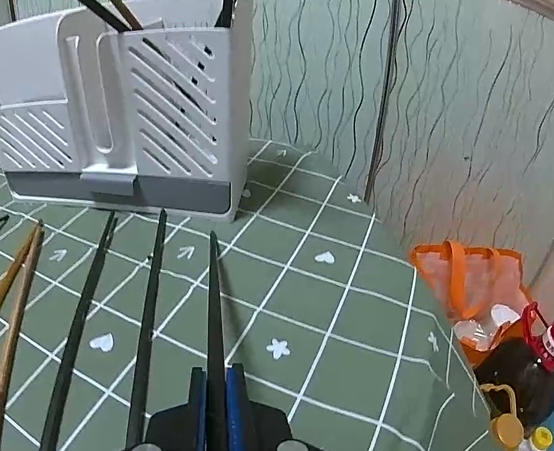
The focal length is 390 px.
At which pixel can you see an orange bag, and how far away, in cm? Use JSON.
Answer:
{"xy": [465, 288], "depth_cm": 60.9}

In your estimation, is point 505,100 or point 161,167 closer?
point 161,167

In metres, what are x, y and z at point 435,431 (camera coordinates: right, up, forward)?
(0.103, -0.120, 0.198)

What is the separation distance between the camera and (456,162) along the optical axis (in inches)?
26.24

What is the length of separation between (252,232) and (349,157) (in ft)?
1.564

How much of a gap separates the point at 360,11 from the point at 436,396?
2.005 feet

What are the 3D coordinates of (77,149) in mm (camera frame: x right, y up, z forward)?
(-168, 71, 296)

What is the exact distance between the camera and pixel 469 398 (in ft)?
0.801

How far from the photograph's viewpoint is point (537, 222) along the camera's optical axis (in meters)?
0.662

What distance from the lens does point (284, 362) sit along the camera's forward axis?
0.219 m

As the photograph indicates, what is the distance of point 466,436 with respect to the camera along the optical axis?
21.1 centimetres

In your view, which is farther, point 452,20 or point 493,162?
point 493,162

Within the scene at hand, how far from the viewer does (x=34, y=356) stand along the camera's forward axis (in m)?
0.197

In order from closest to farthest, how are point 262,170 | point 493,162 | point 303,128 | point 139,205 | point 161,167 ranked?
point 161,167
point 139,205
point 262,170
point 493,162
point 303,128

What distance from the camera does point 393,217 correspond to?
773 mm

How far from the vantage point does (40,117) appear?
0.277m

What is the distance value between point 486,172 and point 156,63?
631 millimetres

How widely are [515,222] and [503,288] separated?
0.151m

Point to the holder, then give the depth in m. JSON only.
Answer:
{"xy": [141, 118], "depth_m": 0.277}
